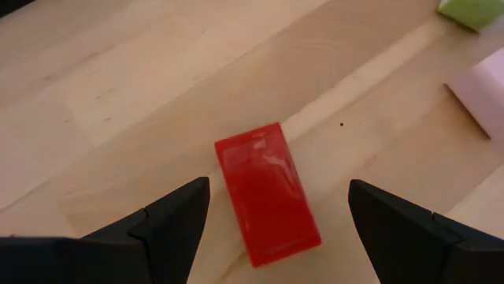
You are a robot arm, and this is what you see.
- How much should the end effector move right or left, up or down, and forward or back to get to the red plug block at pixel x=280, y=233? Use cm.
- 0.2 centimetres to the right, 2.2 centimetres down and 0.2 centimetres back from the fingertips.
